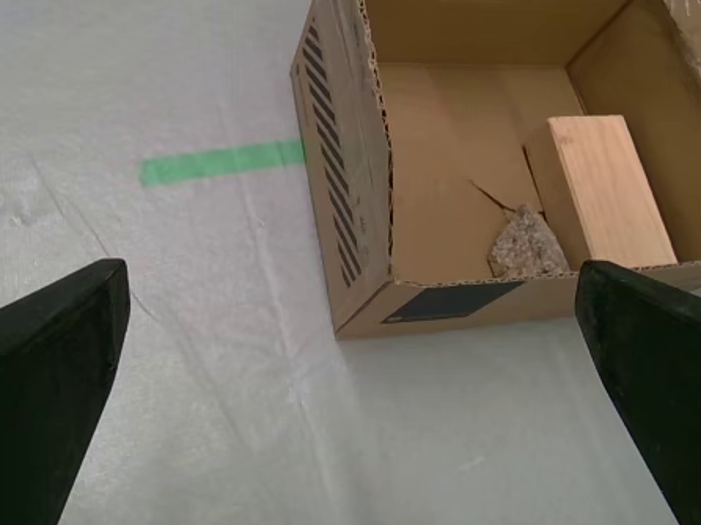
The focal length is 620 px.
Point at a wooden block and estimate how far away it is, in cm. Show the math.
Pixel: (601, 209)
Opposite edges: (546, 215), (645, 178)
Apparent size = √((645 - 546)² + (215 - 178)²) = 106 px
Real size ≈ 6.6 cm
Distance from the camera = focal length · real size / apparent size = 620 · 6.6 / 106 = 38.6 cm
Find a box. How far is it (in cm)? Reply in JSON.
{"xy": [433, 62], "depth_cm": 46.6}
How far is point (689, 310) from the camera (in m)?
0.082
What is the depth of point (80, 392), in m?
0.088
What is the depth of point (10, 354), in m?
0.070
